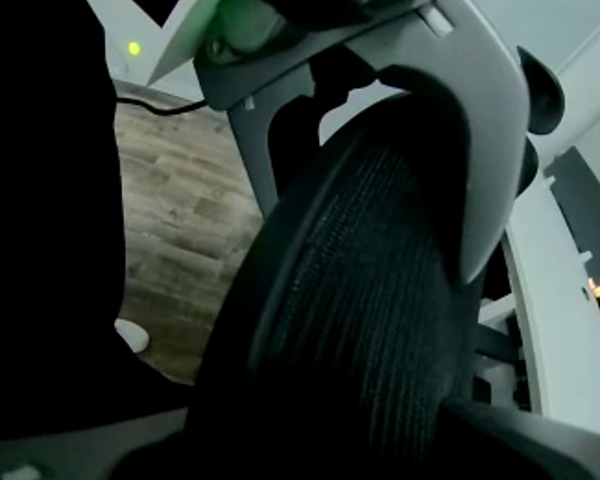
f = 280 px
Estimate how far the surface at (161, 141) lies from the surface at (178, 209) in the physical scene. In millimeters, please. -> 476 mm
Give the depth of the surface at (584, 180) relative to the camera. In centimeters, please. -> About 95.3 cm from the camera.
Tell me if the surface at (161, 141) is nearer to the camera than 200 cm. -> Yes
